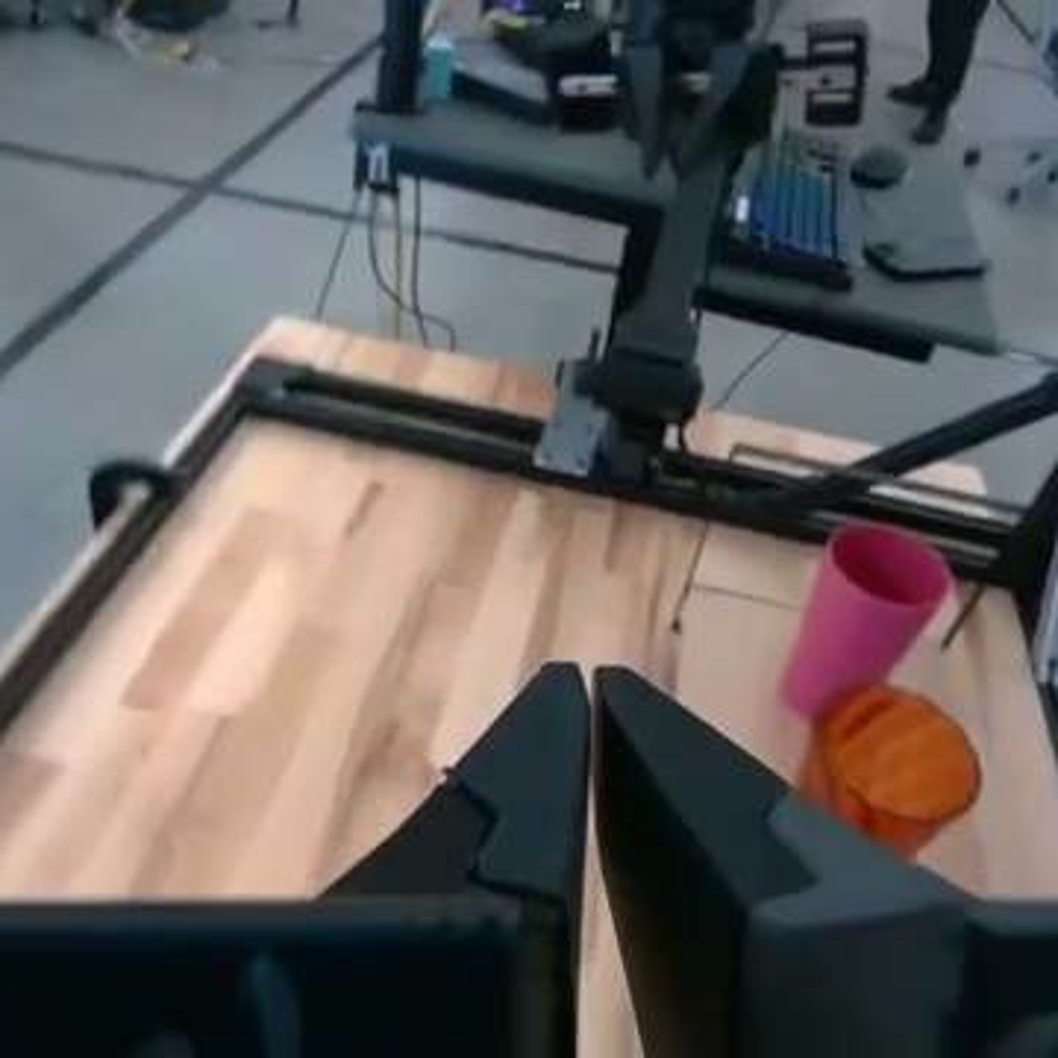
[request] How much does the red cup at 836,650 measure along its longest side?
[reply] It's 15 cm long.
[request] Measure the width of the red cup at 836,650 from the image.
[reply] Just about 7 cm.
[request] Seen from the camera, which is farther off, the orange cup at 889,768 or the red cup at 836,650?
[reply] It's the red cup.
